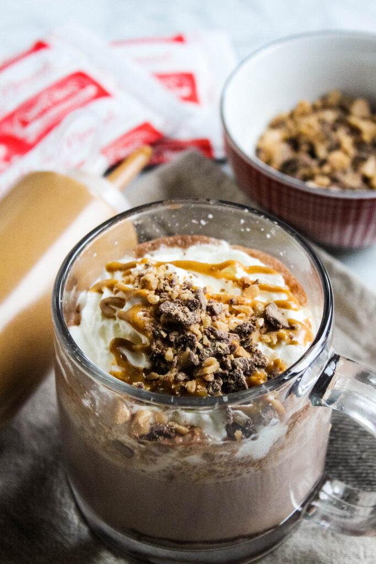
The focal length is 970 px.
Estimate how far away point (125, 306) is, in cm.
28.1
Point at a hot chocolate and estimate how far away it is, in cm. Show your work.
Position in the image: (191, 357)
Edge pixels: (191, 236), (193, 549)
Apparent span = √((193 − 191)² + (549 − 236)²) = 313 px
True span ≈ 8.9 cm
Depth = focal length × true span / apparent span = 970 × 8.9 / 313 = 27.6 cm
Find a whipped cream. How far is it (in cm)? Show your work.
Position in the image: (203, 253)
Edge pixels: (69, 329), (286, 285)
Apparent span = √((286 − 69)² + (329 − 285)²) = 221 px
True span ≈ 6.6 cm
Depth = focal length × true span / apparent span = 970 × 6.6 / 221 = 29.0 cm
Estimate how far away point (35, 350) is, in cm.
33.5
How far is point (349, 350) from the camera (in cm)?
36.5
